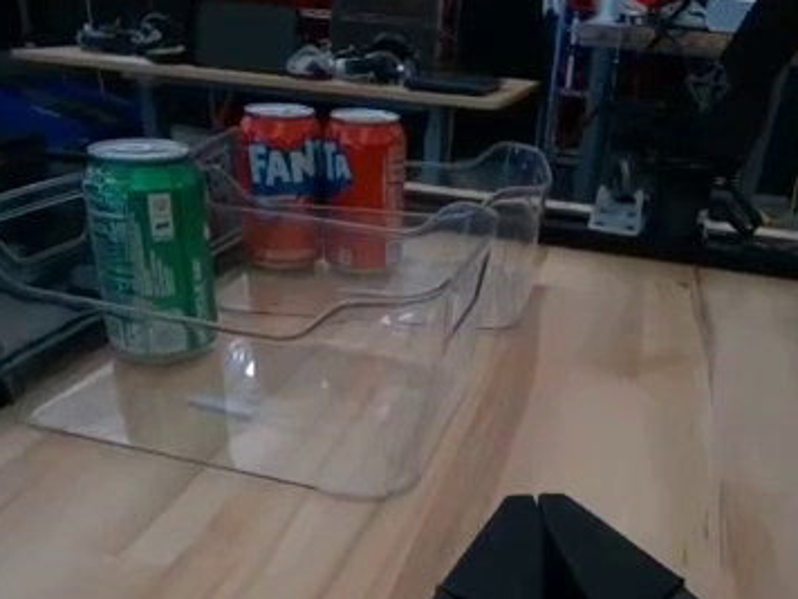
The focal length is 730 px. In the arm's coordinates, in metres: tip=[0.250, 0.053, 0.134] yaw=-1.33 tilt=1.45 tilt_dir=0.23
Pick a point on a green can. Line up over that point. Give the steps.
Green can: pixel (146, 203)
Where the gripper would land: below the image
Offset right in the image ≈ -0.183 m
Offset up in the image ≈ 0.314 m
Image right, in the arm's axes = (cos(yaw), sin(yaw)) = (cos(-1.33), sin(-1.33)) = (0.238, -0.971)
Image up, in the arm's axes = (-sin(yaw), cos(yaw)) = (0.971, 0.238)
Move = offset right * image right + offset up * image up = -0.183 * (0.238, -0.971) + 0.314 * (0.971, 0.238) = (0.261, 0.252) m
New position = tip + move = (0.250, 0.053) + (0.261, 0.252) = (0.511, 0.305) m
Length of the move = sqrt(0.261^2 + 0.252^2) = 0.363 m
Lined up to begin with (within 0.02 m)? 0.363 >= 0.02, so no
